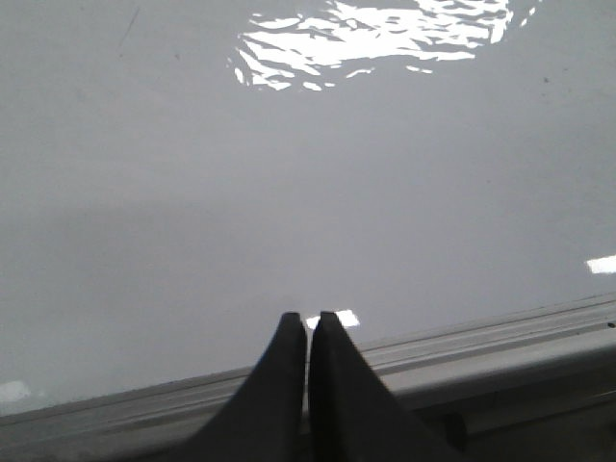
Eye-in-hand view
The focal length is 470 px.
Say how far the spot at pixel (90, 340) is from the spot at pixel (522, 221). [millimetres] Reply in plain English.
About 159 mm apart.
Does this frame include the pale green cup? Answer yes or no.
No
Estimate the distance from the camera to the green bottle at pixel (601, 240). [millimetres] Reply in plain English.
No green bottle in view, so I can't say.
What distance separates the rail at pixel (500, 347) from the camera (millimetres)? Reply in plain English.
The rail at pixel (500, 347) sits about 166 mm away.
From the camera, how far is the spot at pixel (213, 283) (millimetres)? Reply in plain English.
It's 156 mm away.
